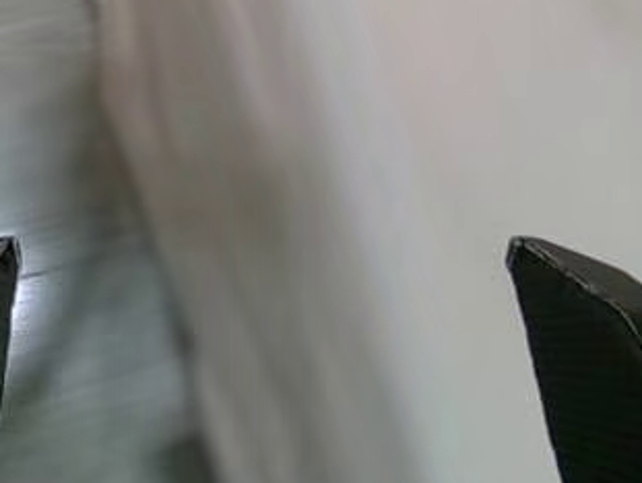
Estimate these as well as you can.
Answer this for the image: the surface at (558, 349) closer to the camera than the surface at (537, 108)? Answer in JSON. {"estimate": true}
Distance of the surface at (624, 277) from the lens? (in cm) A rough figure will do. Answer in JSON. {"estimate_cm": 10}
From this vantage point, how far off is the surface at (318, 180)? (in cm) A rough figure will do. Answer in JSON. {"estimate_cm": 24}
